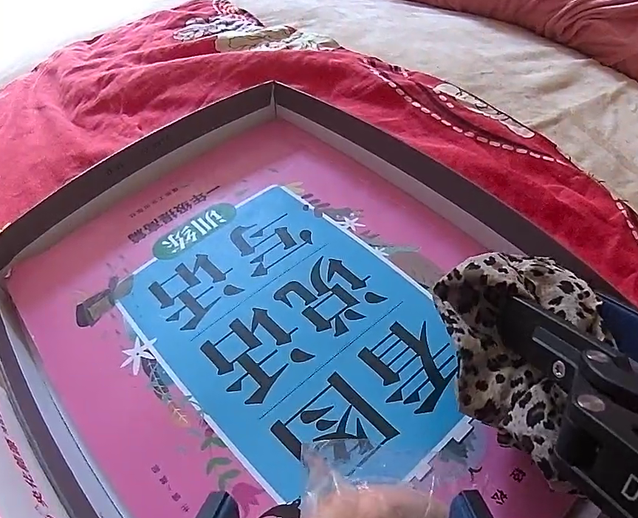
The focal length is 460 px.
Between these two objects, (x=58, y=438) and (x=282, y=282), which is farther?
(x=282, y=282)

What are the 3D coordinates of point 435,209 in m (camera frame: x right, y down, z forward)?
(0.064, -0.030, 0.251)

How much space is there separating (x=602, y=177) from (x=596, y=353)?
9.74 inches

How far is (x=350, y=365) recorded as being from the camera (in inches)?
7.38

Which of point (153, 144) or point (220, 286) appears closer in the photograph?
point (220, 286)

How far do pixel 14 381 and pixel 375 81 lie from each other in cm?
30.6

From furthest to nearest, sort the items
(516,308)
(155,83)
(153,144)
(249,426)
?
(155,83) > (153,144) > (249,426) > (516,308)

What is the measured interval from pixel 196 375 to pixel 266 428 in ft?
0.132

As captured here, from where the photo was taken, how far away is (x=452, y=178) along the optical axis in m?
0.232

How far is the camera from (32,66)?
1.684ft

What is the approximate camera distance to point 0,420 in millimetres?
123

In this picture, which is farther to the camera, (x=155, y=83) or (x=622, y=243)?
(x=155, y=83)

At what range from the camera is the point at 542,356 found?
125 millimetres

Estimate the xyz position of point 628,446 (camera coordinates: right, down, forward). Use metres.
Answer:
(0.061, 0.033, 0.068)

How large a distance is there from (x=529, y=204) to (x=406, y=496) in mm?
205

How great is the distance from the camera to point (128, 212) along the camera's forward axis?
0.844ft

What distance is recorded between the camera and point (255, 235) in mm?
241

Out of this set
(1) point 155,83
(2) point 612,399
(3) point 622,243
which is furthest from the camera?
(1) point 155,83

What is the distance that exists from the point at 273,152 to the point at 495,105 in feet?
0.624

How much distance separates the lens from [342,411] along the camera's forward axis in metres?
0.174

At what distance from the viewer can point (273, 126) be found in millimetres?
309

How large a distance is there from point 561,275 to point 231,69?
0.313 metres

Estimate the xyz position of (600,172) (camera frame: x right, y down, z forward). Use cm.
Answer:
(20.8, -8.0, 29.5)
